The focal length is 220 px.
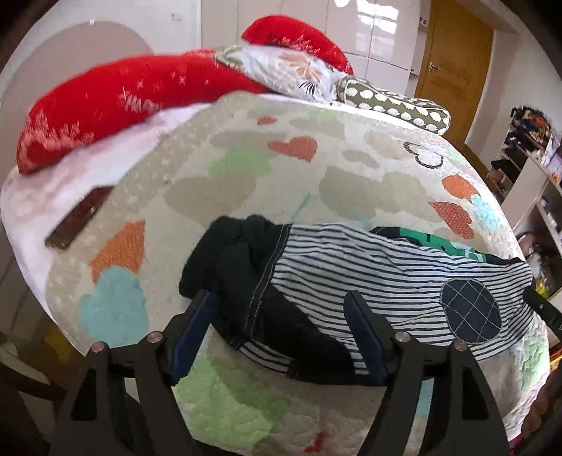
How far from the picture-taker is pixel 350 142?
1.267 ft

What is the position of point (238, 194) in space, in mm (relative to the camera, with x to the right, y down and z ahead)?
(-51, -51, 267)

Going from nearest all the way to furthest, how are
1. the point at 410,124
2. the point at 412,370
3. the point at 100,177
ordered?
the point at 412,370 → the point at 100,177 → the point at 410,124

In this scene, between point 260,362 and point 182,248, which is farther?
point 182,248

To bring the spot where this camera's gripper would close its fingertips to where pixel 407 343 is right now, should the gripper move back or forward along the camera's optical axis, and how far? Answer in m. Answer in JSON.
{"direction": "back", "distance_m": 0.066}

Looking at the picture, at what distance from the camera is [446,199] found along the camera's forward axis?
28.9cm

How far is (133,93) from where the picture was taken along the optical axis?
1.313 feet

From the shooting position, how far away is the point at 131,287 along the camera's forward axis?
172 mm

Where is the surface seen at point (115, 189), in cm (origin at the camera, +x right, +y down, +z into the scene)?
(-26.6, -7.5, 27.2)

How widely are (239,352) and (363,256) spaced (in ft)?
0.423

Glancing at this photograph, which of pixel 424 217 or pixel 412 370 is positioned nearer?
pixel 412 370

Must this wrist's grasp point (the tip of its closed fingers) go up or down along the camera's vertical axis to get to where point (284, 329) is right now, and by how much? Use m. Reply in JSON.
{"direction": "down", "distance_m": 0.026}

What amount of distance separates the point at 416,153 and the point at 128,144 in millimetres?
681

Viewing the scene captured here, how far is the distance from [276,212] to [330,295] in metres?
0.121

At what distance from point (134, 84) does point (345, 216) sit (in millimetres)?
640

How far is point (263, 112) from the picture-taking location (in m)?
0.463

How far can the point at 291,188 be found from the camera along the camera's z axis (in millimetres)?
278

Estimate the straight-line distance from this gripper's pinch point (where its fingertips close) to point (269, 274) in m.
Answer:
0.034

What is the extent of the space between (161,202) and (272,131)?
25.9cm

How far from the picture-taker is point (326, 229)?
0.615ft

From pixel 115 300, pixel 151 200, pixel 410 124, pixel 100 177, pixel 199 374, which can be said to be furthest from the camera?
pixel 410 124

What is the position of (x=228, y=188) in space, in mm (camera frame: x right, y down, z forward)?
(-66, -62, 275)

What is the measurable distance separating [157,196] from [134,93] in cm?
43.8

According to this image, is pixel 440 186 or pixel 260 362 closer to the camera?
pixel 260 362

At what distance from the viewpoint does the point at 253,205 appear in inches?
10.05

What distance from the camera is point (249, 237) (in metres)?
0.172

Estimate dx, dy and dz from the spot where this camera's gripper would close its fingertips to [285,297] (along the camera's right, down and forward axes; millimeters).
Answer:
(5, 10, 20)
